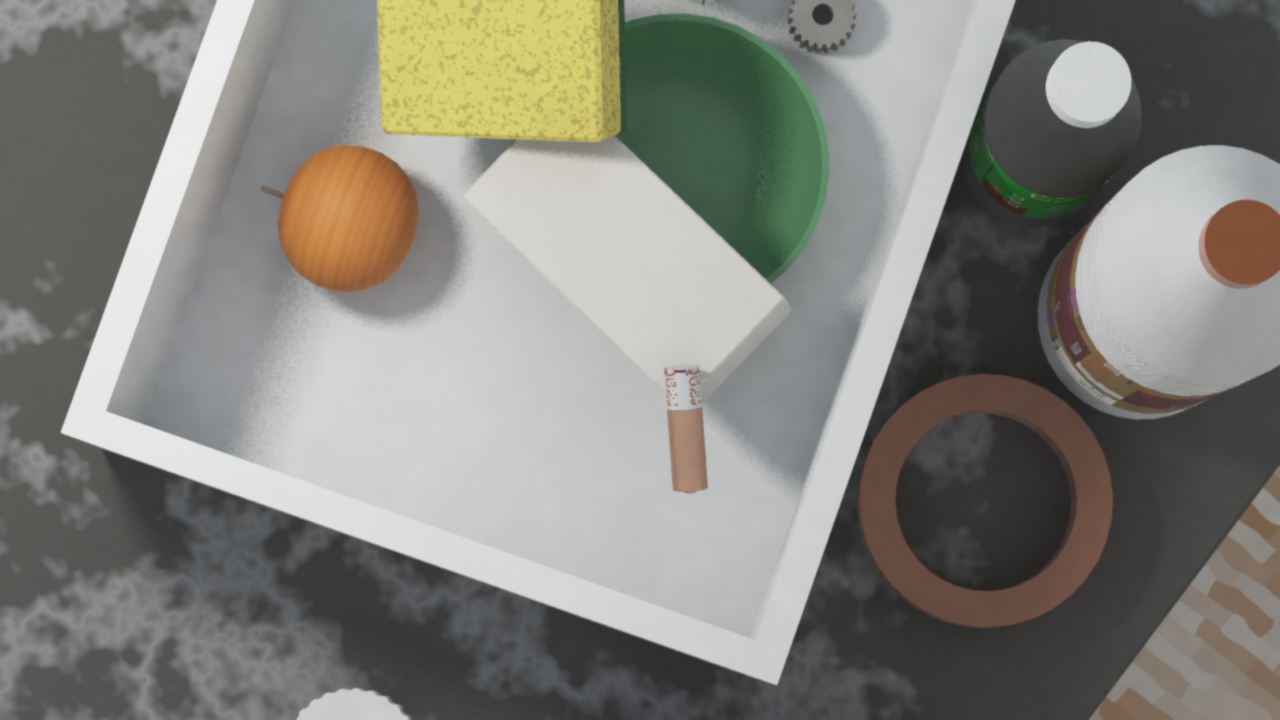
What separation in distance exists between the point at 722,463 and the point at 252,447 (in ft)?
0.654

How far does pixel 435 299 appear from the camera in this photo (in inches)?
68.53

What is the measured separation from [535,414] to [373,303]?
8.4 cm

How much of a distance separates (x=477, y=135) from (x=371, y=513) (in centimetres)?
16.2

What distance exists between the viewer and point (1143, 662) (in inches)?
96.95

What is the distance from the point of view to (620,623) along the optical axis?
1614 mm

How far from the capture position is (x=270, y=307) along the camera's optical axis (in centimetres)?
174.1

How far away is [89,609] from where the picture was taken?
5.690 feet

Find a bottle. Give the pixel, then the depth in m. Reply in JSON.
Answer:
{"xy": [1052, 132], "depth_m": 1.565}

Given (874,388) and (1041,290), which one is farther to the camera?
(1041,290)

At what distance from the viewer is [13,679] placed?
5.683ft

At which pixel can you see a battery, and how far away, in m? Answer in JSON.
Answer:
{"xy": [685, 428], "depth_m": 1.638}

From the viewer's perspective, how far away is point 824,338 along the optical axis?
1.739 metres

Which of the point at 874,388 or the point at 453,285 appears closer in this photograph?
the point at 874,388

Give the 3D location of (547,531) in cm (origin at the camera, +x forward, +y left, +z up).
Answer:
(173.3, 3.9, -7.3)

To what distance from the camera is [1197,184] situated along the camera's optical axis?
1482 millimetres

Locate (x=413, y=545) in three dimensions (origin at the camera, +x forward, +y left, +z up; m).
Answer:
(1.616, 0.089, -0.073)

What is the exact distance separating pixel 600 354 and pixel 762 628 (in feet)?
0.584
